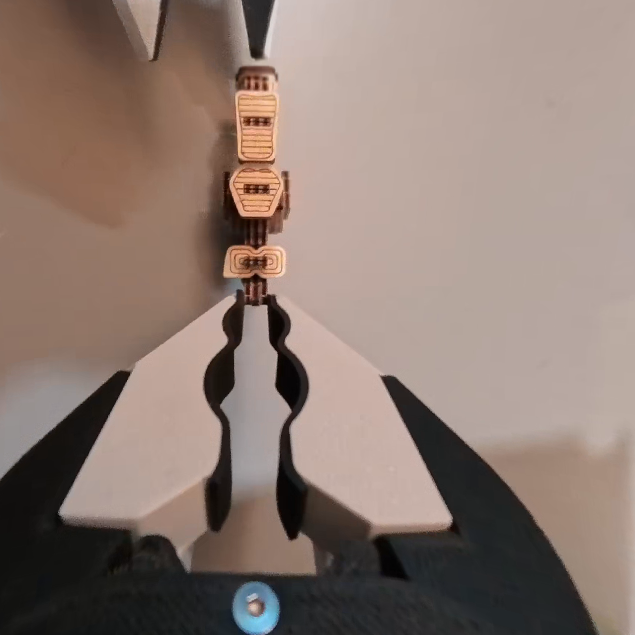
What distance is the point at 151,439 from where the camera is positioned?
72mm

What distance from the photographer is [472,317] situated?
0.743ft

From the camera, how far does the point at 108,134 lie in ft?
0.520

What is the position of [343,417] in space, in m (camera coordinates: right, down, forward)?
(0.004, 0.021, 0.084)

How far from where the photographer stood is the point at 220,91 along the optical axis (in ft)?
0.575

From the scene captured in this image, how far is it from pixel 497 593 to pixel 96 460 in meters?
0.066

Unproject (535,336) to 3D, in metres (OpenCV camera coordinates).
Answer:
(0.116, 0.012, 0.242)

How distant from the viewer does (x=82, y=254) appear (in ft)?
0.509

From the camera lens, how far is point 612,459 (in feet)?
0.867

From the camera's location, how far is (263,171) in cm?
14.5

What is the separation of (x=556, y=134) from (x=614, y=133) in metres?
0.039

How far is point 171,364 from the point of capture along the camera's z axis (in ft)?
0.302

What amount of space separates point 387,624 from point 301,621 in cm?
1.0

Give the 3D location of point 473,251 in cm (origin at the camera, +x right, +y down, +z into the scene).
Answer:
(7.8, -3.4, 22.6)

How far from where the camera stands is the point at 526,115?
235mm
